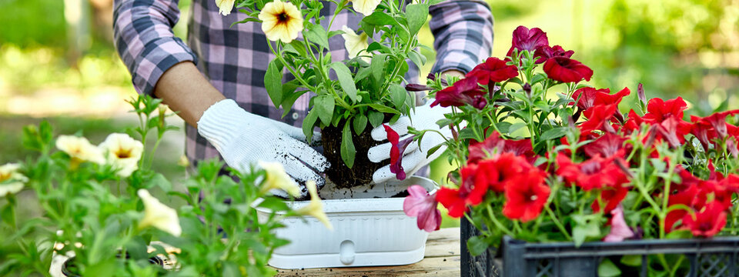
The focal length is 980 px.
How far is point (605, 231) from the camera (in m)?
0.99
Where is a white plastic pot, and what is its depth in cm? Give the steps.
Location: (354, 231)
Endpoints: (275, 249), (414, 220)
Span in the image = sqrt((414 - 275)**2 + (249 - 220)**2) = 142 px
Actual span ~ 19.0 cm
Depth = focal length * actual span / span in the image = 980 * 19.0 / 142 = 131.1 cm
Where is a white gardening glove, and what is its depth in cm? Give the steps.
Location: (261, 142)
Endpoints: (202, 116), (324, 170)
Span in the image = sqrt((324 - 202)**2 + (170 - 116)**2) = 133 px
Actual span ~ 20.5 cm
Depth = focal length * actual span / span in the image = 980 * 20.5 / 133 = 151.1 cm
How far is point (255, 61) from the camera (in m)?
1.83
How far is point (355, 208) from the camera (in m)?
1.29
